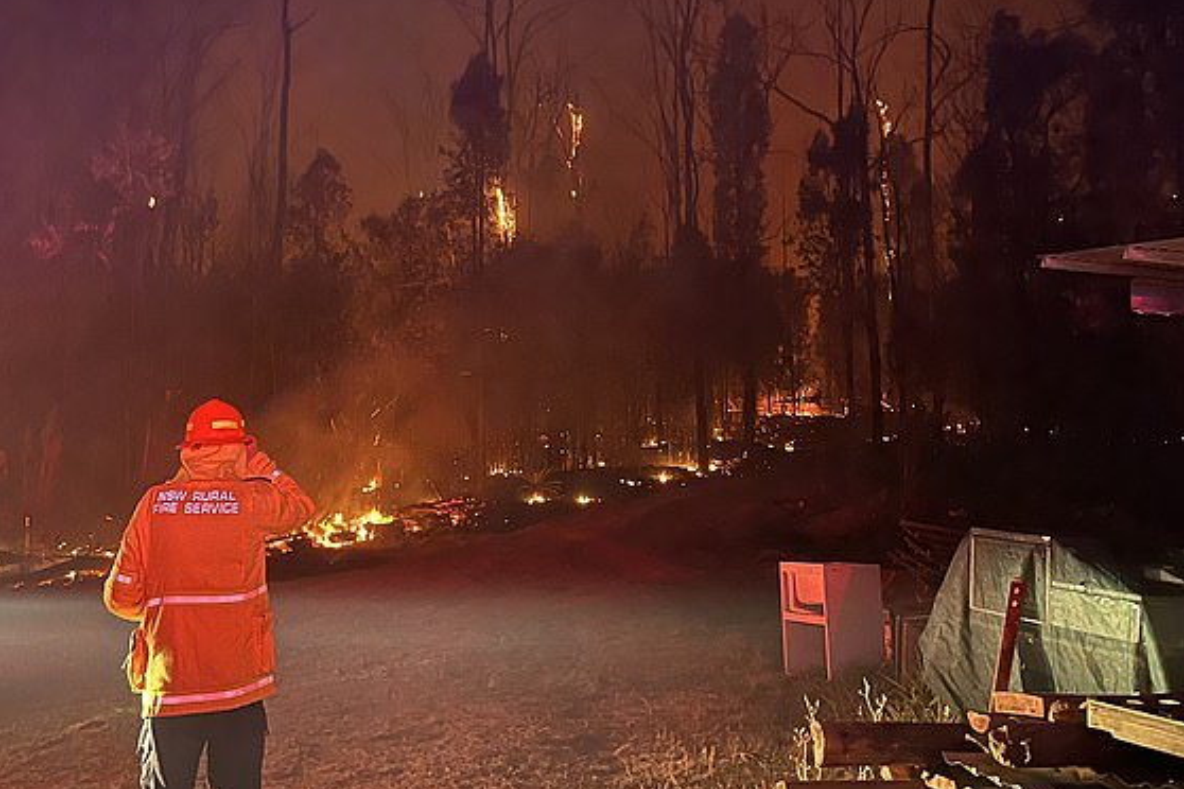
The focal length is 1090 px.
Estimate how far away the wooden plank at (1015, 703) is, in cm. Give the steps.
Edge pixels: (990, 701), (1046, 709)
True size ≈ 23.4 cm
Size in the image = √((1046 − 990)² + (709 − 701)²) = 57 px
Distance = focal length × true size ÷ size in the image = 1090 × 23.4 ÷ 57 = 447.5 cm
